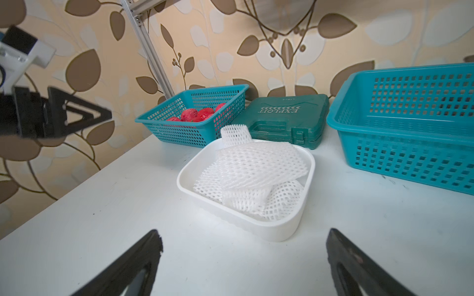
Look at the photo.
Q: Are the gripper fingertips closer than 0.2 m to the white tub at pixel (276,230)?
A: Yep
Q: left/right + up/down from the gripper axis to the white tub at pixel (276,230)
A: 0.047 m right and 0.107 m down
